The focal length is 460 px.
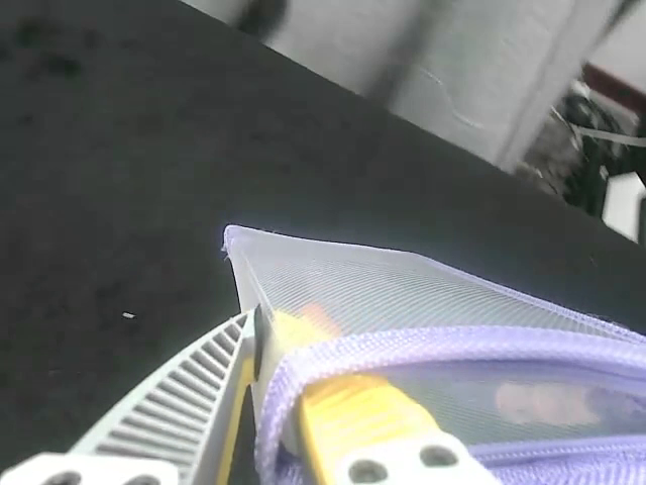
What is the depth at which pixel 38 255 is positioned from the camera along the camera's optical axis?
280 mm

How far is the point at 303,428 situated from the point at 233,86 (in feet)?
0.99

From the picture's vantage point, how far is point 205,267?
0.30 meters

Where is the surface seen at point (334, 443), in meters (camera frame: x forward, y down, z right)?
(0.080, 0.036, 0.004)

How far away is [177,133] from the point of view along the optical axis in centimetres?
32.5

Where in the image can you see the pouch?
(423, 304)

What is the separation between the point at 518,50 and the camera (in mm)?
423

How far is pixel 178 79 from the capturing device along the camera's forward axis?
34.0 cm

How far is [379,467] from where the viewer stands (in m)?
0.07

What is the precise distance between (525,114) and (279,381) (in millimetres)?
439

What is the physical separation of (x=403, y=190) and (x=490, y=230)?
72mm

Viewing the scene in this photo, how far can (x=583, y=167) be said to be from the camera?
0.99 meters

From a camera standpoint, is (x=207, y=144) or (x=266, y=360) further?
(x=207, y=144)

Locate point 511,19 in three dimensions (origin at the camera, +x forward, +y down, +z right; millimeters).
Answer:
(410, -192, 178)

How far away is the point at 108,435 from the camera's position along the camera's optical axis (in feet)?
0.26

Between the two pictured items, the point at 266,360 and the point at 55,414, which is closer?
the point at 266,360

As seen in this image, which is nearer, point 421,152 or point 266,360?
point 266,360

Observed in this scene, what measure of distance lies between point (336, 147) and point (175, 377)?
270 millimetres
